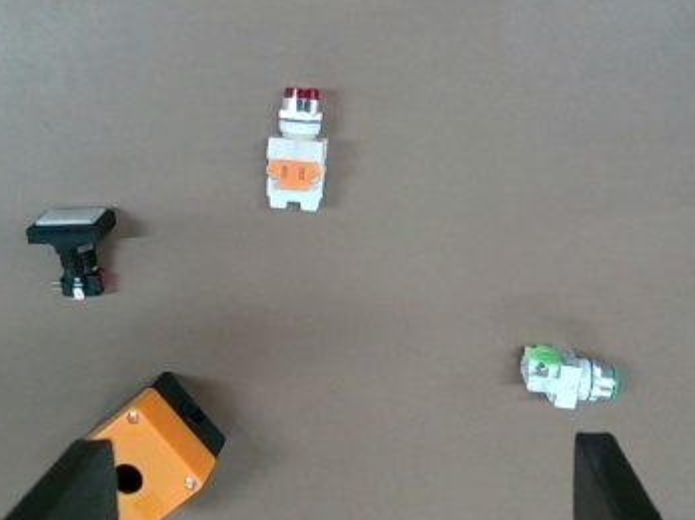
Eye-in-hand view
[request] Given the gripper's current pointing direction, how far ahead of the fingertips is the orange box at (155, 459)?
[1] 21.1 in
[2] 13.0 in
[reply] 2
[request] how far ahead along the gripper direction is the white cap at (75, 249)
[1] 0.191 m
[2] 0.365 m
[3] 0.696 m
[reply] 2
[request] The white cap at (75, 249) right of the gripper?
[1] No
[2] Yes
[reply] 1
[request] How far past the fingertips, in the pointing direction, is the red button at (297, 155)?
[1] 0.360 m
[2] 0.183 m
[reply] 1
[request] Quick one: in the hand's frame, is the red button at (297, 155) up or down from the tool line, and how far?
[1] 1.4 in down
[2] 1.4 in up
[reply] 2
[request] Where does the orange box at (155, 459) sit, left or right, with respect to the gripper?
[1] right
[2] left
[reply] 2
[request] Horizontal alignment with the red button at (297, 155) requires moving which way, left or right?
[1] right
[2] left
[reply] 2
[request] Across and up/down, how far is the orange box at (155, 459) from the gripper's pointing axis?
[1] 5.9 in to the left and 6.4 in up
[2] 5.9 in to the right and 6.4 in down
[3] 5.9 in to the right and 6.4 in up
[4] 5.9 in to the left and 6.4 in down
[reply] 4
